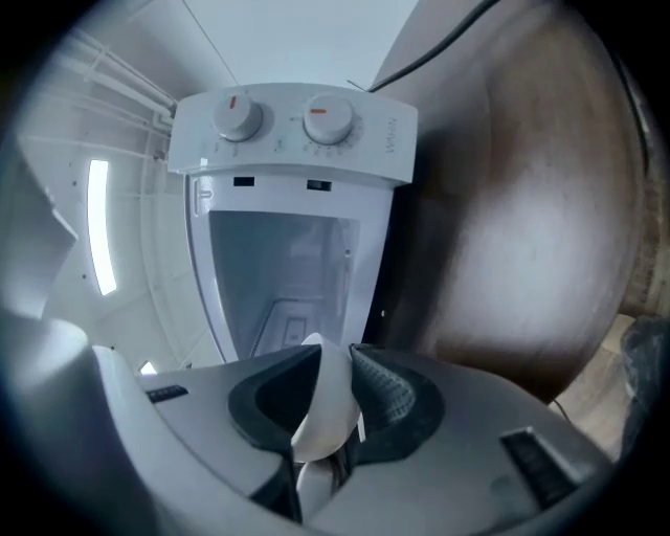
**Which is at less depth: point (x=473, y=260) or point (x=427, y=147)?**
It looks like point (x=473, y=260) is nearer.

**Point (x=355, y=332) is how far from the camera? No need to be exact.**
Depth: 0.23 m.

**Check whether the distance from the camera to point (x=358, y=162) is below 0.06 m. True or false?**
False

